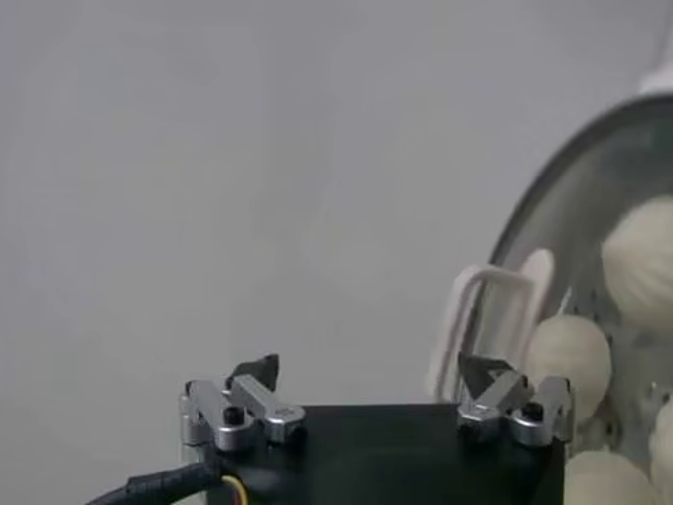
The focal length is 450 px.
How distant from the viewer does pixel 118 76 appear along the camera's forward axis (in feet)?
1.941

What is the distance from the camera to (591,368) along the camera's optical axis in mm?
306

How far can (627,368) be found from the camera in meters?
0.300

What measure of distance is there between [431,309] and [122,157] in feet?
1.482

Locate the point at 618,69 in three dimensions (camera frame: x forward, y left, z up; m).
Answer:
(0.599, -0.377, 0.244)

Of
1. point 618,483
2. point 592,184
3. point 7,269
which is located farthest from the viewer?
point 7,269

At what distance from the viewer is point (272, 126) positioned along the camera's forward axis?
59.5 centimetres

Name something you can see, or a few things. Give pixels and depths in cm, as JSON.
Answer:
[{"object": "steamer", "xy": [547, 206], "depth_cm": 34.1}]

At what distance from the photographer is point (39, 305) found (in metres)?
0.590

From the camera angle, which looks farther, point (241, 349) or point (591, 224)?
point (241, 349)

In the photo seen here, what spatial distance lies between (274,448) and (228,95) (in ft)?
1.749

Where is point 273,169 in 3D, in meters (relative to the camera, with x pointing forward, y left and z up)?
(0.595, 0.082, 0.108)

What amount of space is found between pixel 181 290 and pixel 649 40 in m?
0.705

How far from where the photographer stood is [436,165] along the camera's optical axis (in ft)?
1.960

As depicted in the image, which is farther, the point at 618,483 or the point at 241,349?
the point at 241,349

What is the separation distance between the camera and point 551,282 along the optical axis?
1.142 feet

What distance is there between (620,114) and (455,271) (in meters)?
0.340

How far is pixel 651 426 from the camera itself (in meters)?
0.268
